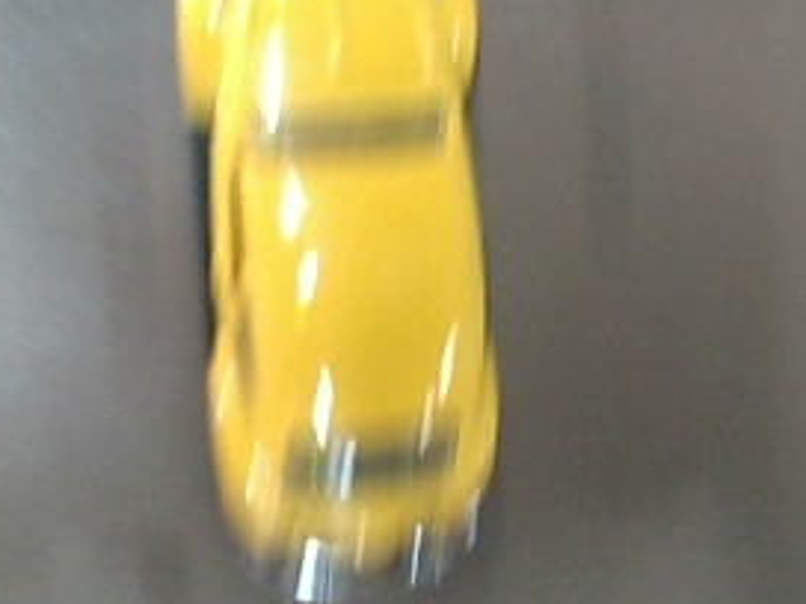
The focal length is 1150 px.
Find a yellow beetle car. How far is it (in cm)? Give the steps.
Location: (327, 4)
Endpoints: (207, 255), (482, 239)
Size in pixels = √((482 - 207)² + (255 - 239)²) = 275 px
Actual size ≈ 3.9 cm
Distance from the camera = focal length × actual size / size in pixels = 1150 × 3.9 / 275 = 16.3 cm
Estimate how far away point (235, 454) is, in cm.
16.0
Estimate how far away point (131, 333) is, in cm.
19.3
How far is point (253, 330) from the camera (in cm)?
15.5
